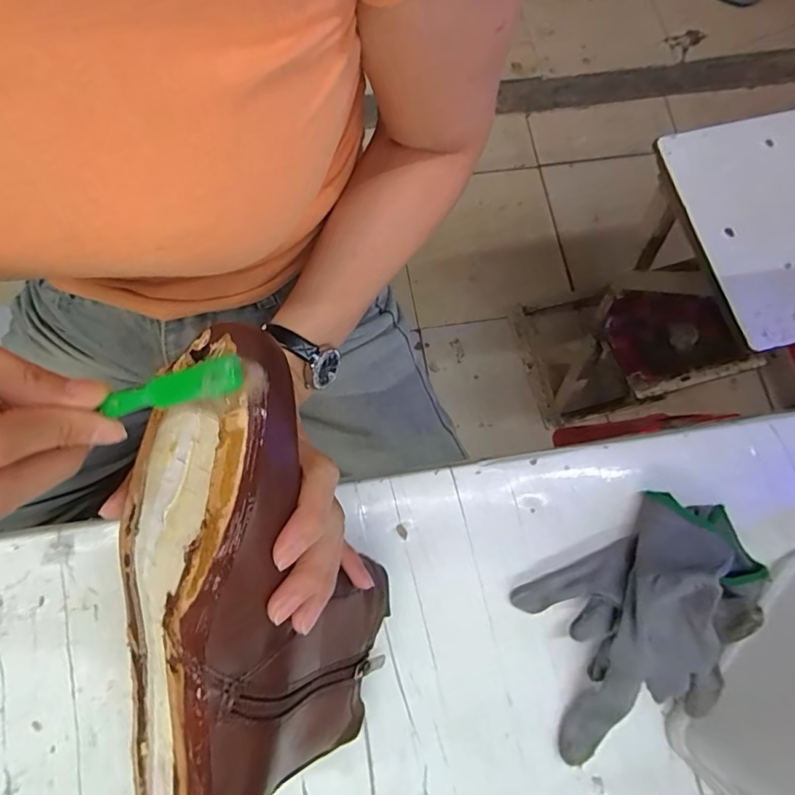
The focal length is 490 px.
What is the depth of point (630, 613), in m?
0.291
